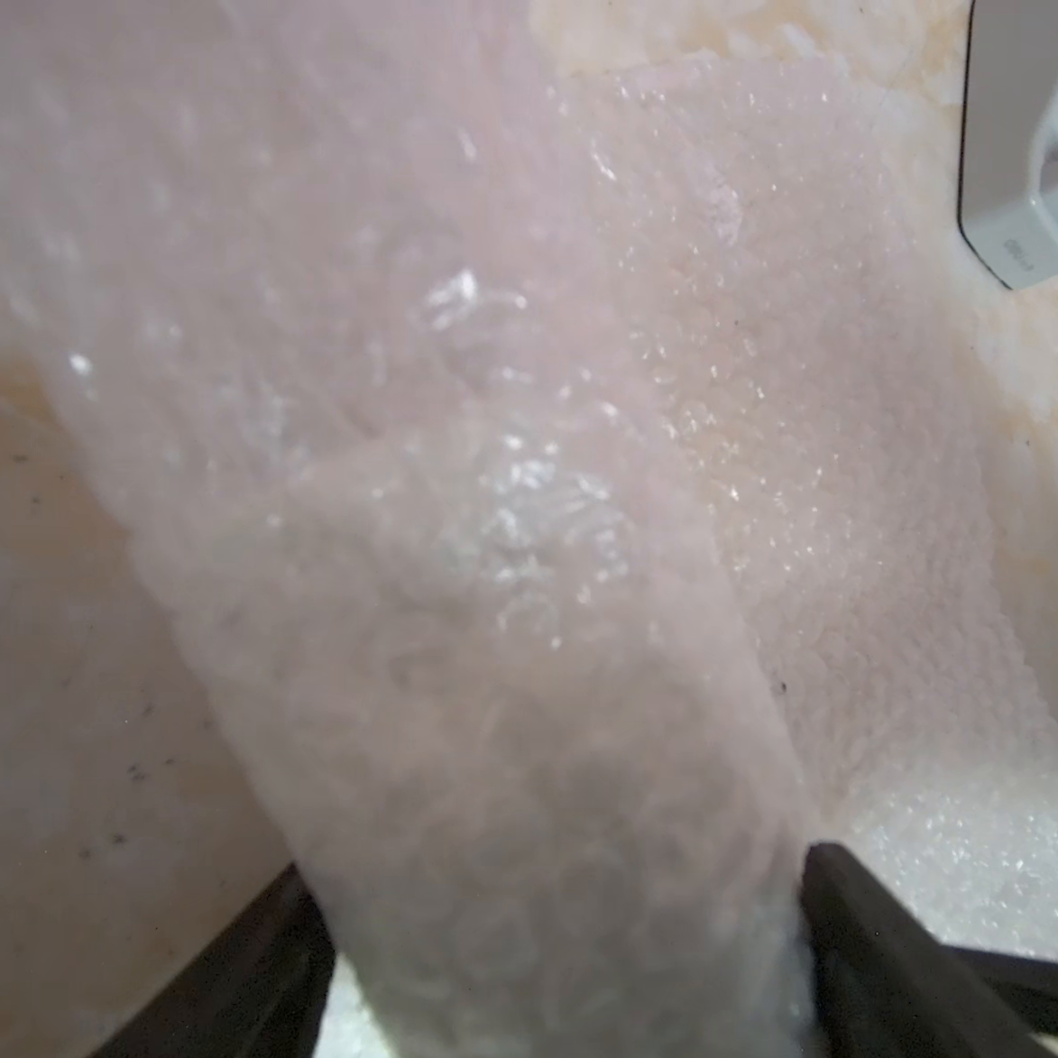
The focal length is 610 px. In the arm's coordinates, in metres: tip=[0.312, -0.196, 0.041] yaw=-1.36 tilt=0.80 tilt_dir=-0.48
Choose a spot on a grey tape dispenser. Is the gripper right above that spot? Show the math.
Grey tape dispenser: at (1044, 168)
Spot straight below the gripper: (485, 824)
Offset right in the picture ≈ 0.199 m
Offset up in the picture ≈ 0.186 m
Picture right, in the arm's axes = (cos(yaw), sin(yaw)) = (cos(-1.36), sin(-1.36)) = (0.209, -0.978)
Picture up, in the arm's axes = (-sin(yaw), cos(yaw)) = (0.978, 0.209)
Move = offset right × picture right + offset up × picture up = 0.199 × (0.209, -0.978) + 0.186 × (0.978, 0.209) = (0.223, -0.156) m
New position = tip + move = (0.312, -0.196) + (0.223, -0.156) = (0.535, -0.352) m
Distance to move = √(0.223² + (-0.156)²) = 0.272 m
Lined up (within 0.02 m)? 0.272 ≥ 0.02, so no
